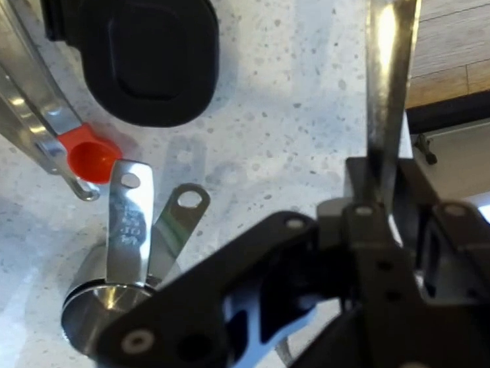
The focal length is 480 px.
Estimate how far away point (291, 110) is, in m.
0.22
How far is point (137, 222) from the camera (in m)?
0.21
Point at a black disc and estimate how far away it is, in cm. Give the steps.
Location: (150, 47)
Edge pixels: (66, 44), (219, 49)
Apparent size = √((219 - 66)² + (49 - 44)²) = 153 px
Physical size ≈ 5.8 cm
Distance = focal length · physical size / apparent size = 480 · 5.8 / 153 = 18.2 cm
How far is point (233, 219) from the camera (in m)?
0.25
